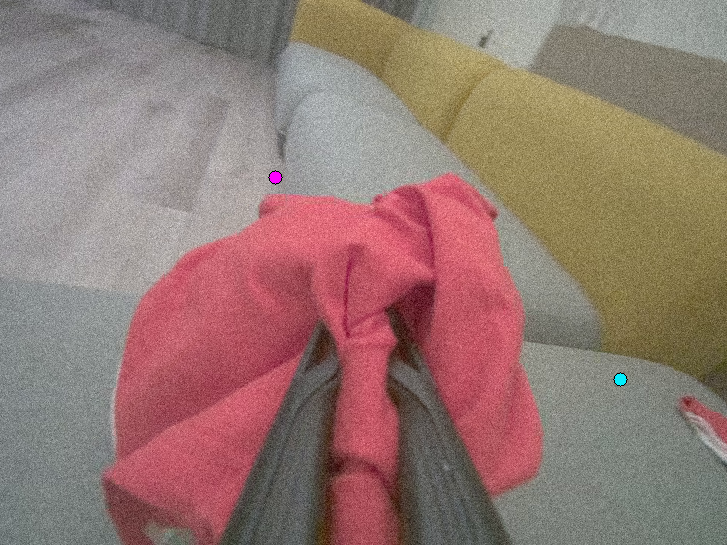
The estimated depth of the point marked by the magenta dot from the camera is 1.47 meters.
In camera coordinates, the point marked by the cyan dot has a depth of 0.49 meters.
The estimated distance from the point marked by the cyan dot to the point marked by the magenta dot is 1.31 meters.
